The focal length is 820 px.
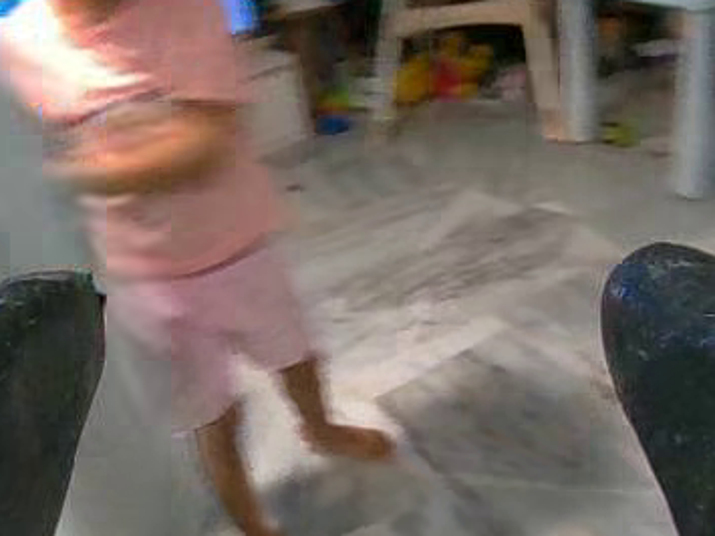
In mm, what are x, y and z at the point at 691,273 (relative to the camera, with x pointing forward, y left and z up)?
(91, -36, 0)

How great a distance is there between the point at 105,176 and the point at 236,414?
0.340m

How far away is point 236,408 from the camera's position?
98.4cm

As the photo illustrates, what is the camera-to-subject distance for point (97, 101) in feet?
2.625

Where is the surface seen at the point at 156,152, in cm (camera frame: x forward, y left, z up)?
(81.0, 20.3, 11.7)

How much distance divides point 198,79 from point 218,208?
0.453ft

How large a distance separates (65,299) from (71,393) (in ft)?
0.035

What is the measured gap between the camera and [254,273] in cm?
91.9

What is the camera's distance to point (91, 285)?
102 mm

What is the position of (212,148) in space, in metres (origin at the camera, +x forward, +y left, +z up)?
(0.823, 0.148, 0.122)

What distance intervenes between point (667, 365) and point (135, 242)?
32.06 inches

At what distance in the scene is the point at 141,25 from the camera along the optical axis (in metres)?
0.802

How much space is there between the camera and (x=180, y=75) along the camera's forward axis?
0.810 metres

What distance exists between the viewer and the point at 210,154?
824mm

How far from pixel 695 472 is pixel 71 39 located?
2.713 ft

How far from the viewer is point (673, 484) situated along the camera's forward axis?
8.8 cm

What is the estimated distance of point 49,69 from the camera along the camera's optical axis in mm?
803
